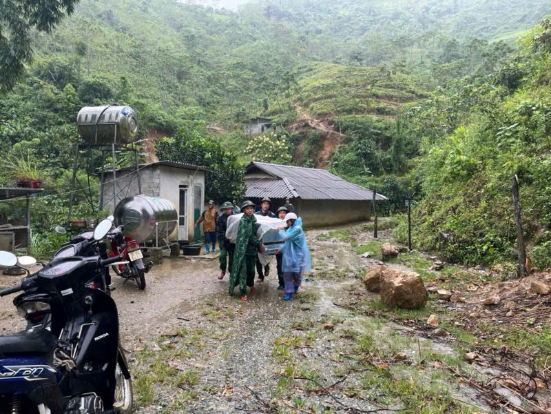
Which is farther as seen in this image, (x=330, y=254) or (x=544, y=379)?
(x=330, y=254)

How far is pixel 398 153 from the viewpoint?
111ft

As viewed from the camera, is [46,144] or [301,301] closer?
[301,301]

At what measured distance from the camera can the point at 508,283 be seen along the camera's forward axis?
271 inches

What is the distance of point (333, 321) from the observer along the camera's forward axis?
19.3 feet

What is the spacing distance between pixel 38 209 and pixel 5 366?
1146cm

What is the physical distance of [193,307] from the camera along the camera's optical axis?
662cm

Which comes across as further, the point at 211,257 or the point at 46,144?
the point at 46,144

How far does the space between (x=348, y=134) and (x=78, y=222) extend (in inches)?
1263

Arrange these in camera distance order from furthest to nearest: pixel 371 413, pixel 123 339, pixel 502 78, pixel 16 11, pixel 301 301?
pixel 502 78 → pixel 16 11 → pixel 301 301 → pixel 123 339 → pixel 371 413

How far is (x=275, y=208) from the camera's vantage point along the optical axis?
2033cm

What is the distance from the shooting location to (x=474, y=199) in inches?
457

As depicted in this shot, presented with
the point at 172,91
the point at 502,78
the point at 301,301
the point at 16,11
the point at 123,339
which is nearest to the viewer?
the point at 123,339

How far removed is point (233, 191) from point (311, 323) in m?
11.1

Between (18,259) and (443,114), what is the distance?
2528cm

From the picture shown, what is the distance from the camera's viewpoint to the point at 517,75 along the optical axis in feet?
62.8

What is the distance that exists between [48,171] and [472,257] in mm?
18545

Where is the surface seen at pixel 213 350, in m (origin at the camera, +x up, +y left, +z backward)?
(-1.78, 0.77, -4.76)

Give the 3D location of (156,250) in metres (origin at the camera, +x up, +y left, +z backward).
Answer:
(-1.16, 3.18, -10.20)

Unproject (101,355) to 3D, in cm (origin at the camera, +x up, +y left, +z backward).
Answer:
(-105, 123, -271)

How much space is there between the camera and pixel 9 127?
21719 millimetres

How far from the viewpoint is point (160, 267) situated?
32.5ft

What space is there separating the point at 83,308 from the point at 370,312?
4819mm
